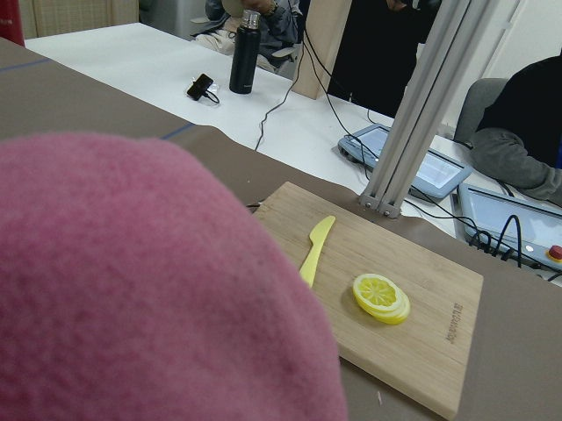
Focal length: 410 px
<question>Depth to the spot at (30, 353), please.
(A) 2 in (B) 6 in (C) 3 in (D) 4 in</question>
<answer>(C)</answer>
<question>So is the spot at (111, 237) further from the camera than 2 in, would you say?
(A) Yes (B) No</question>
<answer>(A)</answer>
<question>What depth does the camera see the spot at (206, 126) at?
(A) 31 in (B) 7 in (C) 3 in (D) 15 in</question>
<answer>(A)</answer>
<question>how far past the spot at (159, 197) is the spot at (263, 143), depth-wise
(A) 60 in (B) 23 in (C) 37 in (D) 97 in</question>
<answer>(C)</answer>
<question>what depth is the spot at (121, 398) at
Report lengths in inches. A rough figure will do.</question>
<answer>3 in</answer>
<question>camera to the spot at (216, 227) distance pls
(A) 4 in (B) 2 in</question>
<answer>(A)</answer>
